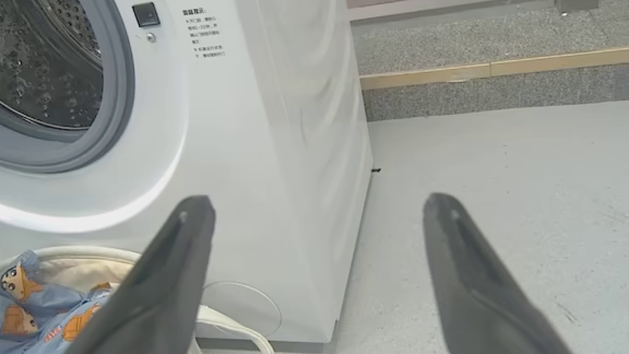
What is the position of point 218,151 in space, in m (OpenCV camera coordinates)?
(-0.100, -0.027, 0.560)

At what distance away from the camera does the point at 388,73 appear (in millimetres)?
1178

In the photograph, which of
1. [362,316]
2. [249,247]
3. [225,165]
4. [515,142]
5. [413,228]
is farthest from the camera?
[515,142]

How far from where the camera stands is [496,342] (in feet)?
0.283

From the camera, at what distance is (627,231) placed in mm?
804

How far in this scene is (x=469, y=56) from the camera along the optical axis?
1165mm

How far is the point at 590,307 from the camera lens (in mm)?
710

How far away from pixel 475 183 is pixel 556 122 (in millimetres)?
255

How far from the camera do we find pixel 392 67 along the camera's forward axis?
119.7 centimetres

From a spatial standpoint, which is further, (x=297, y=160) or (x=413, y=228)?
(x=413, y=228)

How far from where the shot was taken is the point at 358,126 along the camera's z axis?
958mm

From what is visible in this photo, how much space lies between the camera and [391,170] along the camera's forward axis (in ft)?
3.495

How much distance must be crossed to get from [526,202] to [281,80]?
53.7 cm

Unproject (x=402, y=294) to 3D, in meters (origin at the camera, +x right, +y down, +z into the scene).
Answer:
(0.127, 0.169, 0.797)

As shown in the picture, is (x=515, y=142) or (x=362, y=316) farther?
(x=515, y=142)

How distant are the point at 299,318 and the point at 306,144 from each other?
0.723 ft

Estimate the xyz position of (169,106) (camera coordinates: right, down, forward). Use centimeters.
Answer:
(-15.1, -7.4, 55.8)

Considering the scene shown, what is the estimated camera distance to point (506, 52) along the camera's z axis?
1.137 m

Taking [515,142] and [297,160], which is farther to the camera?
[515,142]

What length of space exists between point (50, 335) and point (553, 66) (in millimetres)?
1003

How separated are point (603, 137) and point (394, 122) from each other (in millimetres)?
424

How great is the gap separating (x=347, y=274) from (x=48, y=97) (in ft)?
1.582

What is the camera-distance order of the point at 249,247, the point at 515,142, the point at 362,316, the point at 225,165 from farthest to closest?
the point at 515,142 > the point at 362,316 > the point at 249,247 > the point at 225,165
